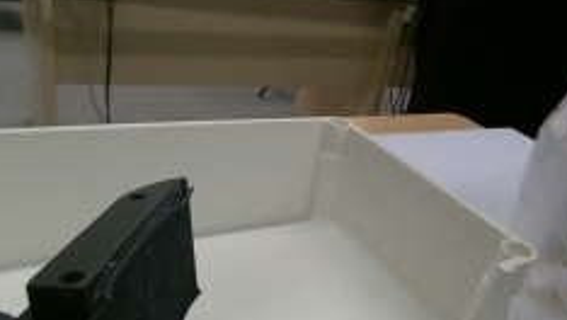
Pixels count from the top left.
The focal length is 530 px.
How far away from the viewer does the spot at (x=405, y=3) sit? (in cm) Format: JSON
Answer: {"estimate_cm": 190.3}
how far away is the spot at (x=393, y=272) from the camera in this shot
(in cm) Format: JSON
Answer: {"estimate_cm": 35.0}
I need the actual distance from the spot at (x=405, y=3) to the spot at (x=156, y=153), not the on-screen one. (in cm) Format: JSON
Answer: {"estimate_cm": 174.2}
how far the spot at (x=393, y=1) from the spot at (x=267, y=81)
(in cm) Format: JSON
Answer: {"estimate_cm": 55.2}
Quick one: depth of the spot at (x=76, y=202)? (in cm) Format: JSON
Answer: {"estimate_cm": 32.3}
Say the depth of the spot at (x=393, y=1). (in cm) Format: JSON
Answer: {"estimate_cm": 192.4}
